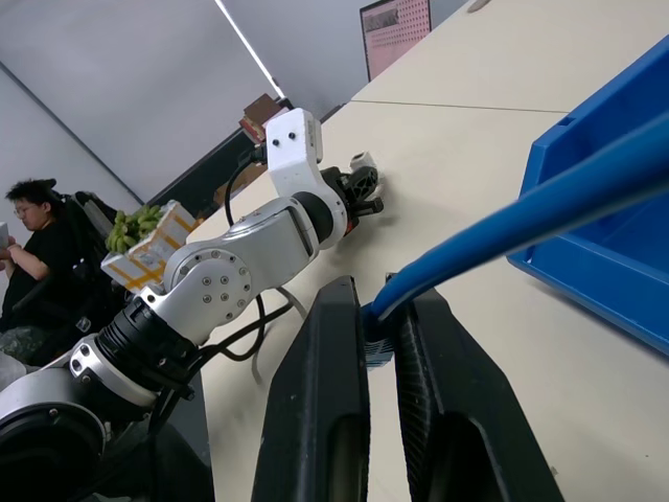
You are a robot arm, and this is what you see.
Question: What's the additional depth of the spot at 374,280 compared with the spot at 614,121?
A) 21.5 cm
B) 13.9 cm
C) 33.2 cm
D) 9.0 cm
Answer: B

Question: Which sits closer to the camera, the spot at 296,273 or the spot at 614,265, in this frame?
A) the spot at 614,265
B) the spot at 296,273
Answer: A

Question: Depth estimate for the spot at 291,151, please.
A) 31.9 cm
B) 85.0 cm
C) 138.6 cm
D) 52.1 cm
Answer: A

